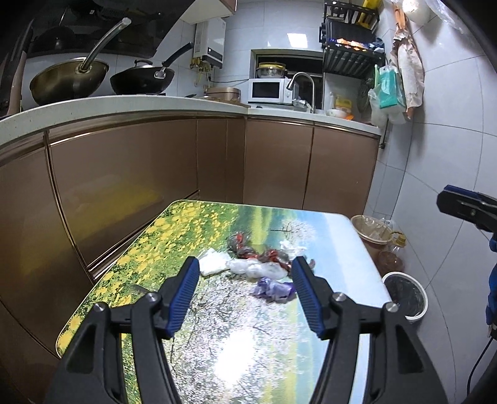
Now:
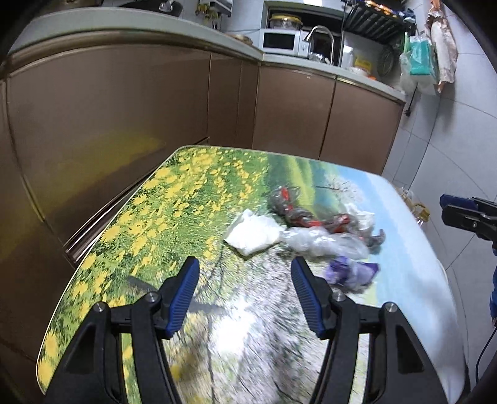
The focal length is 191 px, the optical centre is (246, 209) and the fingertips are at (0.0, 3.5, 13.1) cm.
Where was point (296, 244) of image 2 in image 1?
[236, 269]
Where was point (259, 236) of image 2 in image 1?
[215, 264]
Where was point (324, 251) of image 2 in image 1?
[256, 274]
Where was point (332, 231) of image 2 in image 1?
[264, 261]
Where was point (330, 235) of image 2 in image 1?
[261, 263]
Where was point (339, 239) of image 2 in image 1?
[267, 266]
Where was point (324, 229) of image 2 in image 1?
[256, 260]
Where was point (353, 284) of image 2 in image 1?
[273, 296]
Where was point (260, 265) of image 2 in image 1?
[213, 281]
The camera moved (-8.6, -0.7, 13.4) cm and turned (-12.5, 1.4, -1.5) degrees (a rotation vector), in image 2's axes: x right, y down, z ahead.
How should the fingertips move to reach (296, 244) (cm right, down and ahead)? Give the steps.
Same point in image 1: (236, 269)
Lens distortion: small
Without the rotation = (236, 269) rotated by (12.5, -1.4, 1.5) degrees = (231, 225)
Shift in x = 231 - 296 = -65 px
Pixels from centre = 231 - 246 = -15 px
Depth = (focal length * move right - pixels from centre * move ahead) / shift = (191 * (-8.6) - (-15) * 13.4) / (-65) = (-1642.6 - (-201)) / (-65) = -1441.6 / (-65) = 22.2 cm
Right of the camera ≈ 6.1 cm
Down from the camera ≈ 4.3 cm
Offset = (right, down, depth) - fingertips = (6.1, 4.3, 22.2) - (0.0, 3.5, 13.1) = (6.1, 0.8, 9.1) cm
Would the fingertips close on that exact spot? no
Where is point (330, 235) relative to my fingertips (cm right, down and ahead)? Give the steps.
Same point in image 1: (261, 263)
Lens distortion: too large to triangulate
Estimated depth ≈ 21.9 cm
Right of the camera ≈ 10.5 cm
Down from the camera ≈ 3.2 cm
Offset = (right, down, depth) - fingertips = (10.5, 3.2, 21.9) - (0.0, 3.5, 13.1) = (10.5, -0.3, 8.8) cm
Would the fingertips close on that exact spot? no
